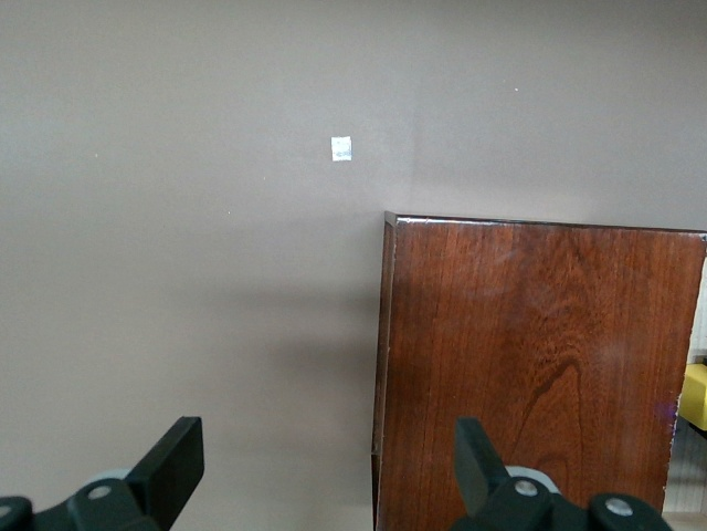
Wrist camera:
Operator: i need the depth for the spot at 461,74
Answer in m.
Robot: 0.525 m
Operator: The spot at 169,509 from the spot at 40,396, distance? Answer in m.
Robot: 0.609 m
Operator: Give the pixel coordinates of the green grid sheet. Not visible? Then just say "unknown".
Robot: unknown
